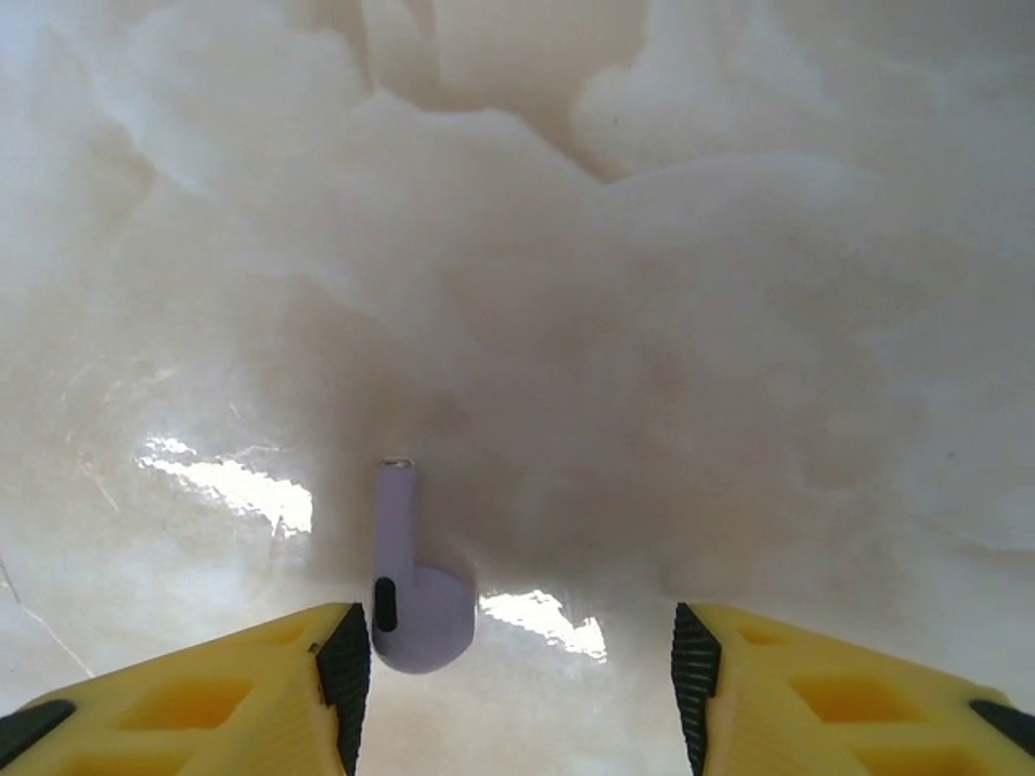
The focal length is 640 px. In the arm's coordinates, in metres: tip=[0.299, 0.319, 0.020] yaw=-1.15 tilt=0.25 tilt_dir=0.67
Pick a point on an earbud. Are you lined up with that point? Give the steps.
Earbud: pixel (422, 605)
Going straight down, the gripper lands at: (525, 599)
Gap right in the image ~ -0.016 m
Gap up in the image ~ 0.001 m
Image right, in the arm's axes = (cos(yaw), sin(yaw)) = (cos(-1.15), sin(-1.15)) = (0.408, -0.913)
Image up, in the arm's axes = (-sin(yaw), cos(yaw)) = (0.913, 0.408)
Move = gap right * image right + gap up * image up = -0.016 * (0.408, -0.913) + 0.001 * (0.913, 0.408) = (-0.006, 0.015) m
Target = tip + move = (0.299, 0.319) + (-0.006, 0.015) = (0.293, 0.334) m
Distance to move = sqrt((-0.006)**2 + 0.015**2) = 0.016 m
Lined up (within 0.02 m)? 0.016 < 0.02, so yes
